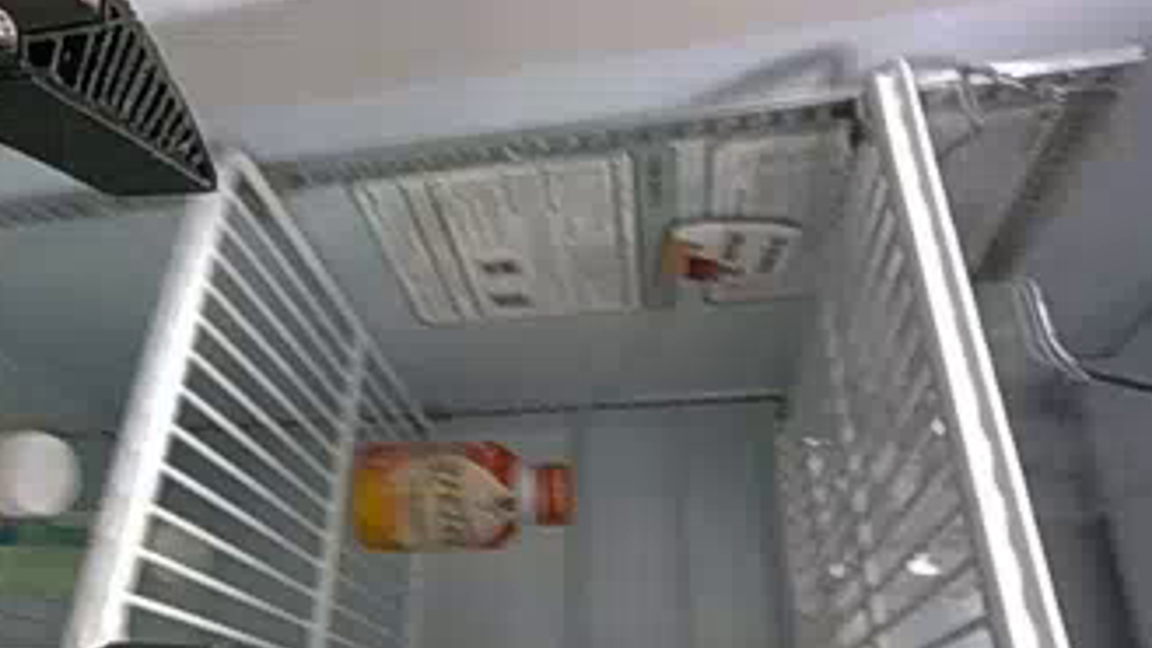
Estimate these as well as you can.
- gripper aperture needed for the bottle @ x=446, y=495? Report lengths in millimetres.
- Approximately 61 millimetres.
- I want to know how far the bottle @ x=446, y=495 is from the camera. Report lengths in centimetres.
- That's 43.7 centimetres.
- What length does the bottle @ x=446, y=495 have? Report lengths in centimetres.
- around 12.9 centimetres
